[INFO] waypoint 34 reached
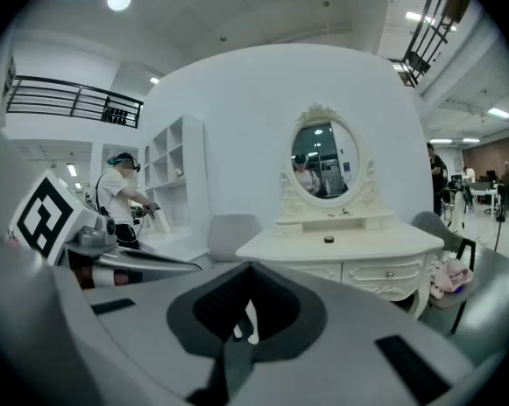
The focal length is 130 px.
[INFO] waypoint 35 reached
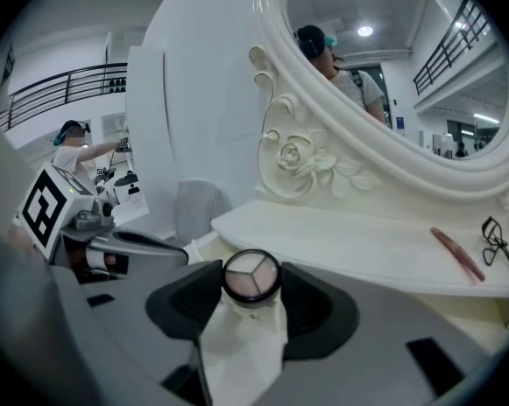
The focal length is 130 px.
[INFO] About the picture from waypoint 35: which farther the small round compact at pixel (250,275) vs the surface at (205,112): surface at (205,112)
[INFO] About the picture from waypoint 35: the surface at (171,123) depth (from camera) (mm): 639
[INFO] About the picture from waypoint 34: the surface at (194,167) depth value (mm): 1145
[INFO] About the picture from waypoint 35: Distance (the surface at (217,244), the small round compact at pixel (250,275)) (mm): 143
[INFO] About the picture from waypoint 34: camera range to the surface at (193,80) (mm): 1286
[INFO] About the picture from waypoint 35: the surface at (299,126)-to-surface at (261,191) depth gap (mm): 98
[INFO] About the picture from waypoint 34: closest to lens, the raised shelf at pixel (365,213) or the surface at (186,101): raised shelf at pixel (365,213)
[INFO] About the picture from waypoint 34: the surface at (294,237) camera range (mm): 736
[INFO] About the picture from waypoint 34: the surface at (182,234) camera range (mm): 1121
